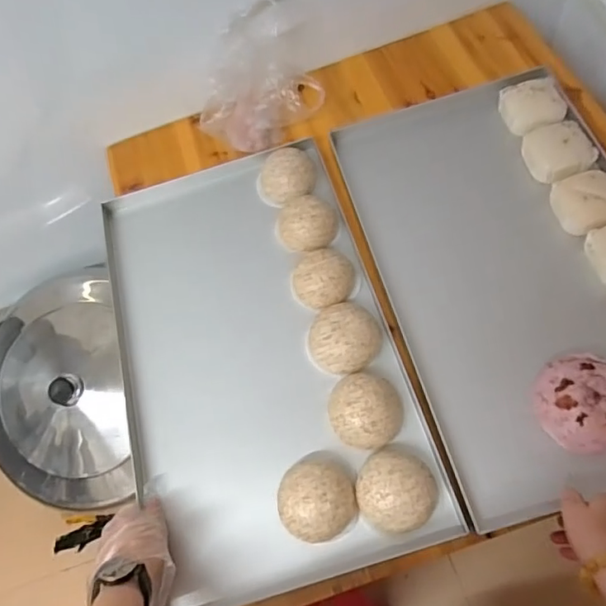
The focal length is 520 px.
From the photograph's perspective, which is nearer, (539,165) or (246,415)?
(539,165)

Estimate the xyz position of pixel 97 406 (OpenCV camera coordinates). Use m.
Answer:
(-0.414, 0.209, 1.044)

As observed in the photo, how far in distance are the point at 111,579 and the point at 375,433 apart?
30.9 centimetres

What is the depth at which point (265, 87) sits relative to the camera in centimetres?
76.5

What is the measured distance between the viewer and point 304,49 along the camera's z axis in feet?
2.850

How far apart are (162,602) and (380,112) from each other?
74.2 centimetres

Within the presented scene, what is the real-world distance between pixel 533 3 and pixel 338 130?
0.509 m

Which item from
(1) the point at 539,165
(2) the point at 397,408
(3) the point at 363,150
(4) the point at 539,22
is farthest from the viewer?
(4) the point at 539,22

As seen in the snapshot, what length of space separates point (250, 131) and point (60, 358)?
0.631 meters

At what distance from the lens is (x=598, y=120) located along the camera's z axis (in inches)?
30.60

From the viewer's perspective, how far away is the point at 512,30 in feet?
2.889

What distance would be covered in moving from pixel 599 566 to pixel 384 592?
0.864 m

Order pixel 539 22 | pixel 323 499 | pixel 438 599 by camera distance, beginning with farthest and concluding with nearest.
pixel 438 599 > pixel 539 22 > pixel 323 499

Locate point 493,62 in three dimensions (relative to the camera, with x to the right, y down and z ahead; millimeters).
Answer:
(313, -395, 849)

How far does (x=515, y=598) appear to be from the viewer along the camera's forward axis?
1118 millimetres

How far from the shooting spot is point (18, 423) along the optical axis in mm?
1057

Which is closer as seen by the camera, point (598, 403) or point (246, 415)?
point (598, 403)

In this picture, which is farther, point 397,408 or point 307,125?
point 307,125

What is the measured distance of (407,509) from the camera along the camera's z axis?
558 mm

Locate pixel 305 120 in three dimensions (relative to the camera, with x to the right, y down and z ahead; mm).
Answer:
(3, -302, 859)

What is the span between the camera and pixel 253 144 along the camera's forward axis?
0.827m

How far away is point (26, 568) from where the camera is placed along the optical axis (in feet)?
4.570

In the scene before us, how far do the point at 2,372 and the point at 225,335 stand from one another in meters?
0.504
